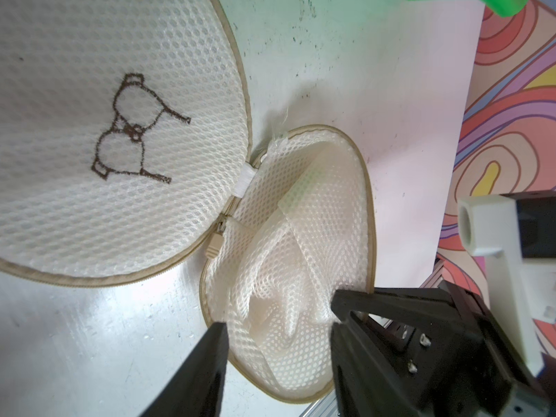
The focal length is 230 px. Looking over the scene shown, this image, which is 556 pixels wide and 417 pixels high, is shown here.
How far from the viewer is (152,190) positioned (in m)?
0.142

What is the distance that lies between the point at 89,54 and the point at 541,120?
650 mm

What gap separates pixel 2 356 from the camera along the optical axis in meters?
0.119

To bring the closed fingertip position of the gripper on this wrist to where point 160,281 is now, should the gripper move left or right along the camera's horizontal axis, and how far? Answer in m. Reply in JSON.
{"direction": "left", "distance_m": 0.081}

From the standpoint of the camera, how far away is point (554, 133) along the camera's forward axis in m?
0.410

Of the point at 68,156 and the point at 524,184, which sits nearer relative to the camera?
the point at 68,156

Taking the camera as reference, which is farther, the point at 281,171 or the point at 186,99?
the point at 281,171

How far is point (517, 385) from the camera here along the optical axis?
11.7 cm

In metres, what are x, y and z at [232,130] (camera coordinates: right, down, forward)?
(-0.032, -0.051, 0.163)

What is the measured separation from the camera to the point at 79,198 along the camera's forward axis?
0.121 metres

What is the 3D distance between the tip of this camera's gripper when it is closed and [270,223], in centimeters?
8.7

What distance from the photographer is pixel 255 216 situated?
186 mm

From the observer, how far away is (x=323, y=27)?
7.49 inches

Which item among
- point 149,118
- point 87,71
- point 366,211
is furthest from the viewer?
point 366,211

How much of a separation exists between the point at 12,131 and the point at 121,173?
43 mm

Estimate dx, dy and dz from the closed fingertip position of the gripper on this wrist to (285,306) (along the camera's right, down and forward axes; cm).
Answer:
(0.6, 2.5, 9.3)

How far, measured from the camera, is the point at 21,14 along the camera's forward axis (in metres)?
0.095

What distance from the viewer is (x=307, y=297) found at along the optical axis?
18.9cm

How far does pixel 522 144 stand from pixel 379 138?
0.384 m

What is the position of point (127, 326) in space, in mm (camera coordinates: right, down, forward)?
(-99, 72, 154)

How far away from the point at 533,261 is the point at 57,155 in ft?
0.834

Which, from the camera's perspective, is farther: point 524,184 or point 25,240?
point 524,184

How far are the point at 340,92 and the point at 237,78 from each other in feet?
0.362

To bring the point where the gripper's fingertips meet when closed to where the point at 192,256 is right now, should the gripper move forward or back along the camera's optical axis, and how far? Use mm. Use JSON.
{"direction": "forward", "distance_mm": 74}

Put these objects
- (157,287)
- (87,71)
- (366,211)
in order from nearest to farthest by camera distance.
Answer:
(87,71) < (157,287) < (366,211)

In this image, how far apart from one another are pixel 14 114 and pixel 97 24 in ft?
0.174

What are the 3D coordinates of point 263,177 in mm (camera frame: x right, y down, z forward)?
(-11, -23, 186)
